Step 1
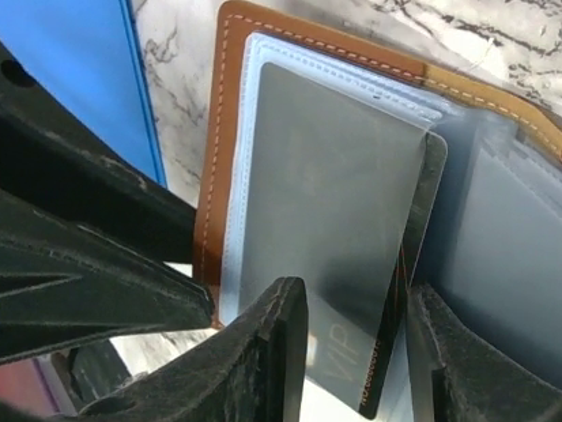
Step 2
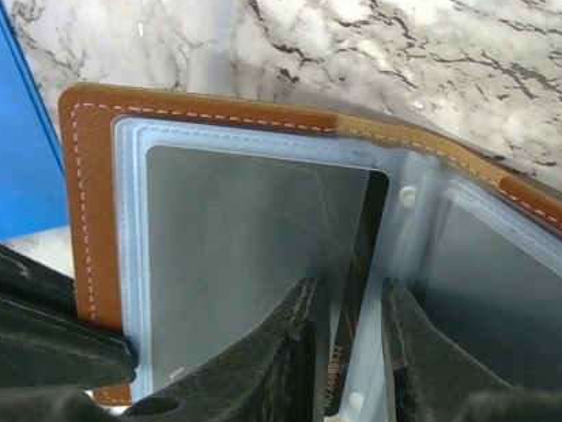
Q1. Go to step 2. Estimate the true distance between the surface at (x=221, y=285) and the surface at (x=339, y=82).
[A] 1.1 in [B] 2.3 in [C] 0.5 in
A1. [B] 2.3 in

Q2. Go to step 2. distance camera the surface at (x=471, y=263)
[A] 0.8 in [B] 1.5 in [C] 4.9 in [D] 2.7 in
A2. [C] 4.9 in

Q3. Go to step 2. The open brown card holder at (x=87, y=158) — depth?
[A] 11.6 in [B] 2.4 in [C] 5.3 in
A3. [C] 5.3 in

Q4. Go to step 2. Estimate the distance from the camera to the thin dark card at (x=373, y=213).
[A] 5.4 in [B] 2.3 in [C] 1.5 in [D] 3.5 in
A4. [A] 5.4 in

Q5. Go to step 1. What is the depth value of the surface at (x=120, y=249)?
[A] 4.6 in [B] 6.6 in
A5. [B] 6.6 in

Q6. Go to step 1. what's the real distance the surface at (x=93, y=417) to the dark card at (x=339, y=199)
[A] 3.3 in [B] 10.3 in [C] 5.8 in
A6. [A] 3.3 in

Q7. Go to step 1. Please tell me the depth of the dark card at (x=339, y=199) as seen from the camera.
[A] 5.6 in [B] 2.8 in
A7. [A] 5.6 in

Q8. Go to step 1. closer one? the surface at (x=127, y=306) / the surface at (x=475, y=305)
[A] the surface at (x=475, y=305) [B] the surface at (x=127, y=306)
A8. [A] the surface at (x=475, y=305)

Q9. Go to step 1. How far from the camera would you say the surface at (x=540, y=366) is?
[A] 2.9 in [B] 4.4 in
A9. [B] 4.4 in

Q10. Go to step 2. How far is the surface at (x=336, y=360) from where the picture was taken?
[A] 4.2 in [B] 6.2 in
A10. [B] 6.2 in

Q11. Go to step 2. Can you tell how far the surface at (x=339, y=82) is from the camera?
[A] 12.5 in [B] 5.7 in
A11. [B] 5.7 in

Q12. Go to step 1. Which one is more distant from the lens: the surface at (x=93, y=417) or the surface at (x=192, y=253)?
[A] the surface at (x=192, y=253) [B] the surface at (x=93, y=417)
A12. [A] the surface at (x=192, y=253)

